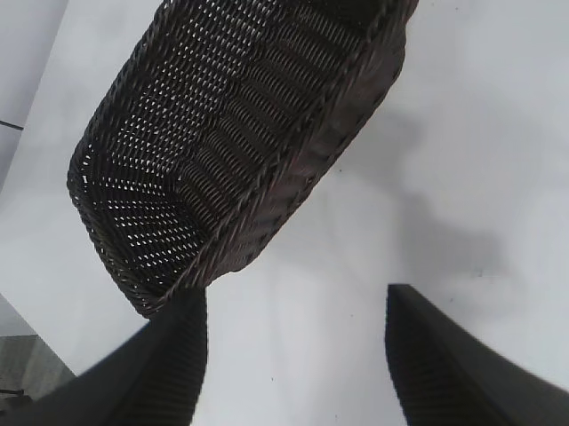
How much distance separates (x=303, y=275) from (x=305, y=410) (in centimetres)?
10.0

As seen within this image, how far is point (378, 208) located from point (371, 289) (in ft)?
0.21

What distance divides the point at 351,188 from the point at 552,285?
15.3 centimetres

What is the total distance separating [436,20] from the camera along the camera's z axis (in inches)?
14.46

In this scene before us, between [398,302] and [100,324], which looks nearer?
[398,302]

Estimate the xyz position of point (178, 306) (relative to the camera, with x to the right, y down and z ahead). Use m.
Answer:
(-0.026, 0.024, 0.107)

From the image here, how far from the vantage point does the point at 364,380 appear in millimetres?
325

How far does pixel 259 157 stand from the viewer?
404mm

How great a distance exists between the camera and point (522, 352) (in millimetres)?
282

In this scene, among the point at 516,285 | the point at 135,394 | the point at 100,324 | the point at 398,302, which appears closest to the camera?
the point at 135,394

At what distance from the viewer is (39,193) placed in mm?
590

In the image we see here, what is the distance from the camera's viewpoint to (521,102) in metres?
0.32

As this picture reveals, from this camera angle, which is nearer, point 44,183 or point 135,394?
point 135,394

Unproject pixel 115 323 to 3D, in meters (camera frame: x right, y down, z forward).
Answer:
(-0.174, 0.122, 0.464)

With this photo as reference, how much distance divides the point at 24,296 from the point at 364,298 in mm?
429

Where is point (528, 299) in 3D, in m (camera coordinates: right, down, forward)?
(0.150, 0.060, 0.287)

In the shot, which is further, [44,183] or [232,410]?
[44,183]

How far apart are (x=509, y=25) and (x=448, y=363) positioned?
33.1 cm

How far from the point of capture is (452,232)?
320 mm

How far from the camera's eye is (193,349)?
0.359 ft

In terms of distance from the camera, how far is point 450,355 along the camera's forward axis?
8.2cm

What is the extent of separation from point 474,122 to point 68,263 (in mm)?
450

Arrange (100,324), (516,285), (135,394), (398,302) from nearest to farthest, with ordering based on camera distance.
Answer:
(135,394) < (398,302) < (516,285) < (100,324)
